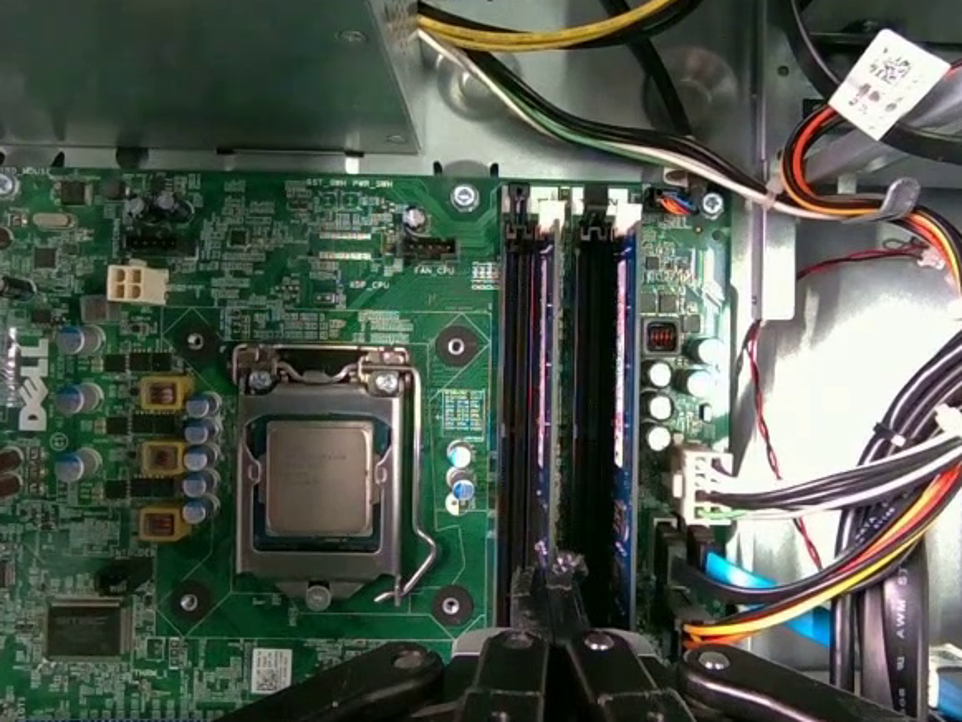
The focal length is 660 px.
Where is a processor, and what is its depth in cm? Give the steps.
Pixel: (315, 484)
Endpoints: (319, 419), (319, 537)
Size in pixels = 537 - 419 = 118 px
Physical size ≈ 3.3 cm
Depth = focal length * physical size / size in pixels = 660 * 3.3 / 118 = 18.5 cm
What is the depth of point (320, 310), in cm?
19.0
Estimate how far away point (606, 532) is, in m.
0.184
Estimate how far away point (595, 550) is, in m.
0.184
